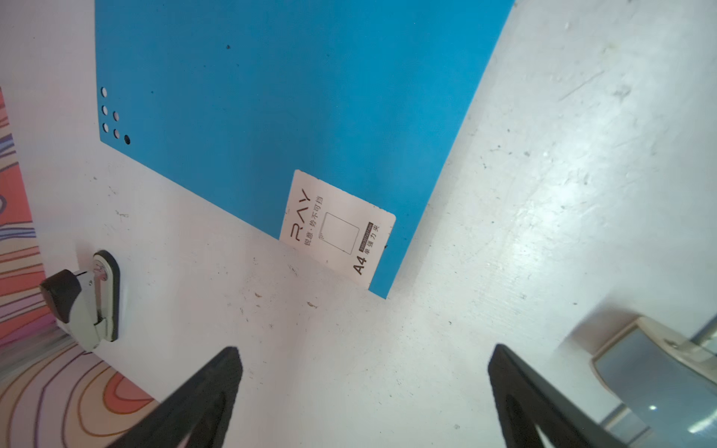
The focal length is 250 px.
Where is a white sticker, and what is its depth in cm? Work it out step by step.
Position in the image: (337, 225)
Edge pixels: (286, 207), (382, 252)
Apparent size = √((382 - 286)² + (252 - 207)²) = 106 px
Physical size ≈ 8.2 cm
Depth = focal length × physical size / apparent size = 250 × 8.2 / 106 = 19.3 cm
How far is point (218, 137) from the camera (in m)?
0.202
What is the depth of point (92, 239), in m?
0.341
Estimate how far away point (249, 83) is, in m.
0.183
